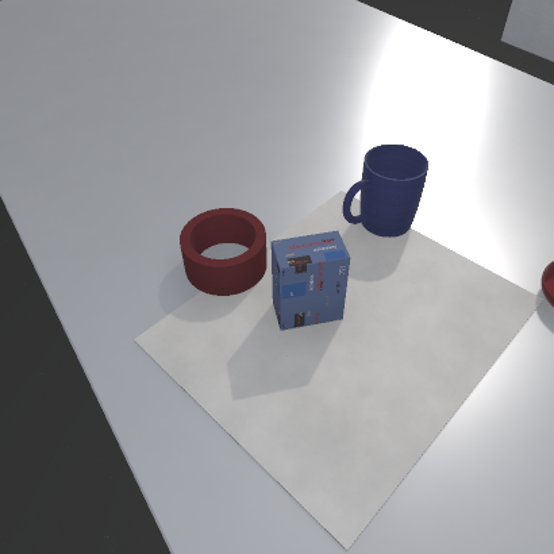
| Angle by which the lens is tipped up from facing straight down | 42 deg |
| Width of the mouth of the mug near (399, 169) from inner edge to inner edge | 2.8 in |
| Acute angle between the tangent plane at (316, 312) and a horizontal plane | 90 deg |
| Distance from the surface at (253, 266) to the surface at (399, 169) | 9.3 in |
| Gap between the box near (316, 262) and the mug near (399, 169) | 3.5 in |
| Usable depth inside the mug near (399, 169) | 3.4 in |
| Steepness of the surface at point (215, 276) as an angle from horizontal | 90 deg |
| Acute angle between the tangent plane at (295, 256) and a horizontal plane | 0 deg |
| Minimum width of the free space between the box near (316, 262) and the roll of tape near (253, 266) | 1.3 in |
